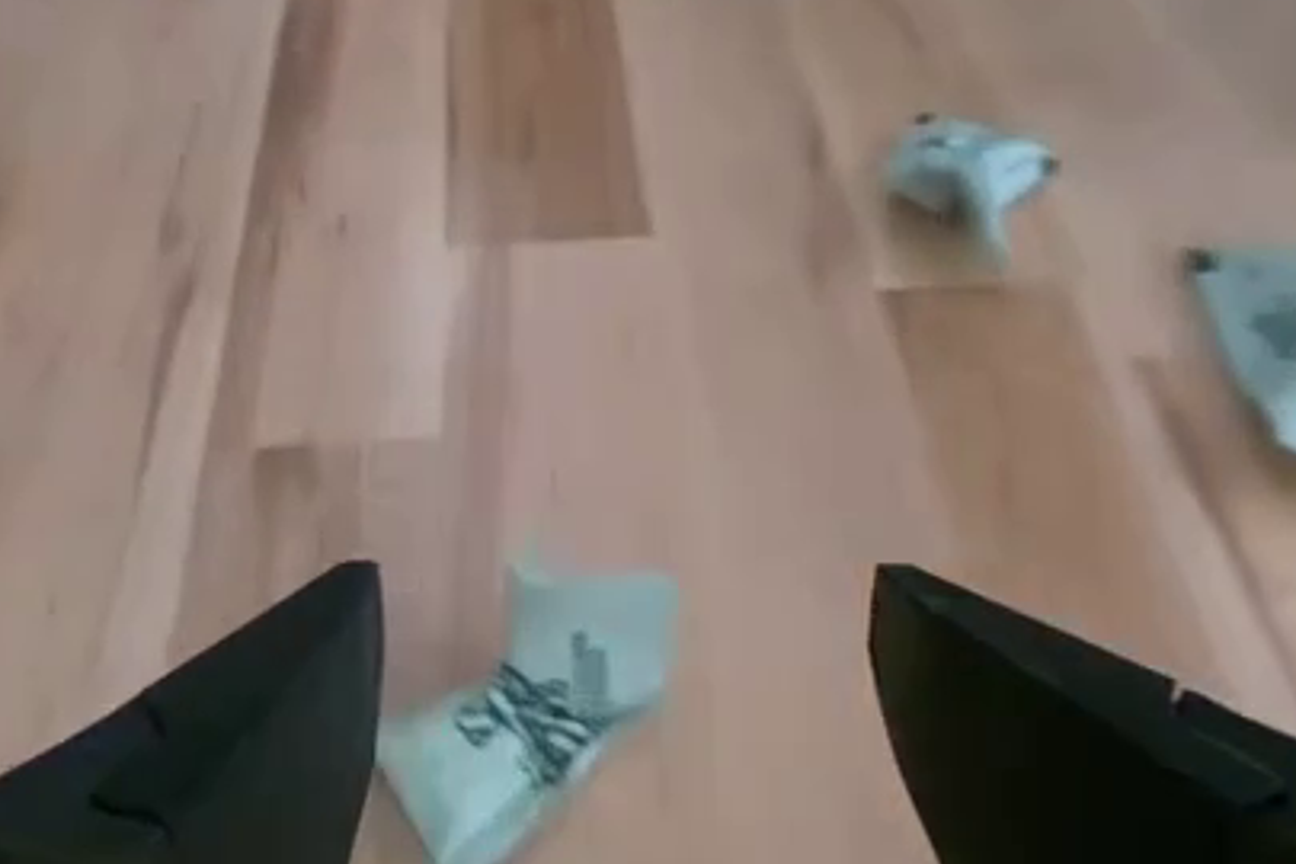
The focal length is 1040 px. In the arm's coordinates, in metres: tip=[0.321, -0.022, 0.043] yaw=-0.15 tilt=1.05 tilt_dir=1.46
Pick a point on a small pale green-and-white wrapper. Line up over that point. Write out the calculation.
Small pale green-and-white wrapper: at (484, 760)
Going straight down, the gripper lands at: (637, 790)
Offset right in the picture ≈ -0.022 m
Offset up in the picture ≈ 0.003 m
Picture right, in the arm's axes = (cos(yaw), sin(yaw)) = (cos(-0.15), sin(-0.15)) = (0.989, -0.149)
Picture up, in the arm's axes = (-sin(yaw), cos(yaw)) = (0.149, 0.989)
Move = offset right * picture right + offset up * picture up = -0.022 * (0.989, -0.149) + 0.003 * (0.149, 0.989) = (-0.021, 0.006) m
Target = tip + move = (0.321, -0.022) + (-0.021, 0.006) = (0.300, -0.016) m
Length of the move = sqrt((-0.021)^2 + 0.006^2) = 0.022 m
Lined up before moving (within 0.02 m)? 0.022 >= 0.02, so no
